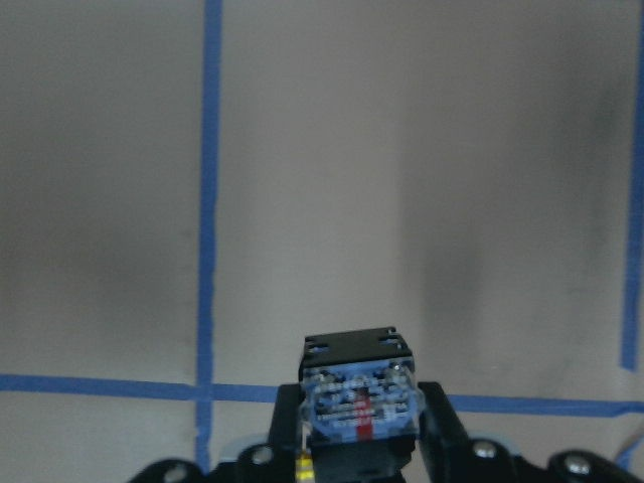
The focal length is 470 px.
(1) What distance is the spot at pixel (598,276) from the camera at (inches)? Answer in JSON.
Solution: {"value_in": 10.5}
(2) The spot at pixel (403,276) closer than 4.3 inches to the lens? Answer in JSON.
Solution: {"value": false}
(3) Estimate depth: the spot at pixel (448,202). Answer in inches. Answer in JSON.
Solution: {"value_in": 10.4}
(4) Does the spot at pixel (62,34) sit beyond the 6 inches mark from the camera? Answer in JSON.
Solution: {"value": true}
(5) Say the depth of the spot at pixel (412,136). Answer in inches. Answer in JSON.
Solution: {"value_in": 10.3}
(6) Give the depth of the spot at pixel (304,69) relative to the camera. Answer in inches. Answer in JSON.
Solution: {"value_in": 10.2}
(7) How much distance separates the camera from the spot at pixel (482,17) (inches)? Answer in JSON.
Solution: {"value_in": 10.1}
